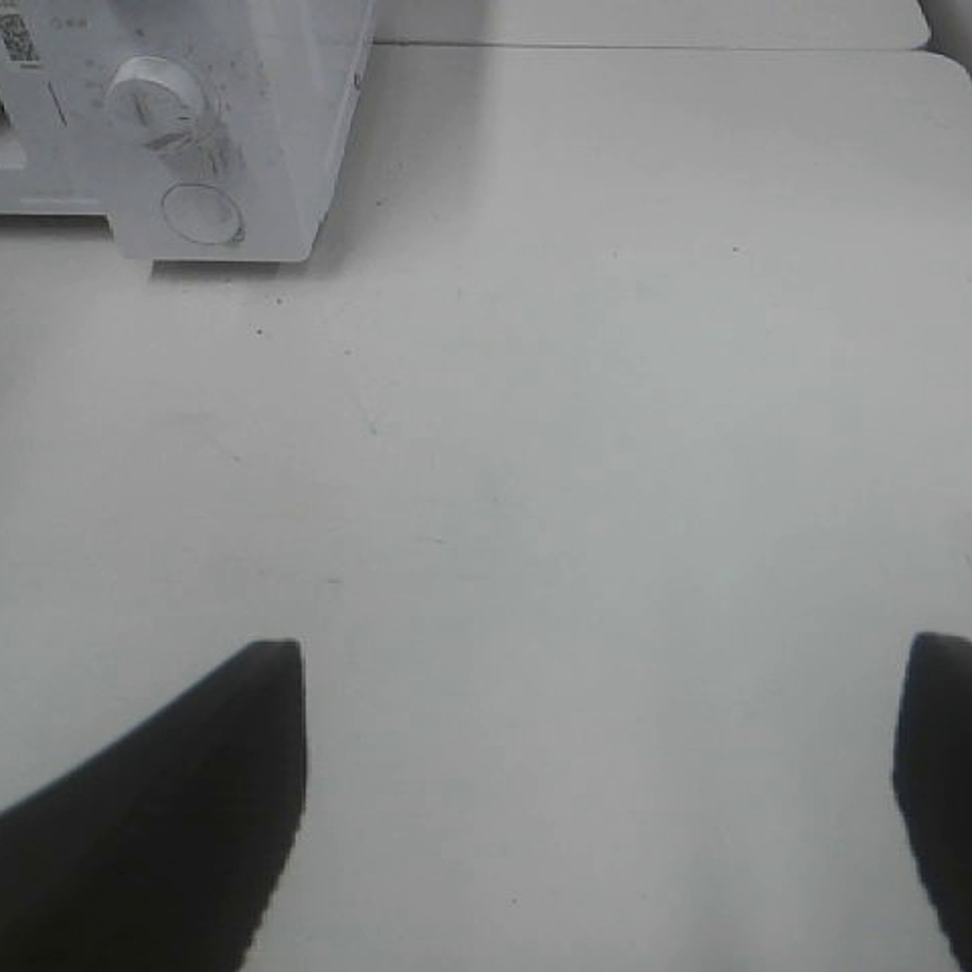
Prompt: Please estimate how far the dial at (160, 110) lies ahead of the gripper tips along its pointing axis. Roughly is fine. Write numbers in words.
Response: thirty-five centimetres

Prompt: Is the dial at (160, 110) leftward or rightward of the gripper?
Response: left

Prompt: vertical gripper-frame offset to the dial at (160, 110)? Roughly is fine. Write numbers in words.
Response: five centimetres up

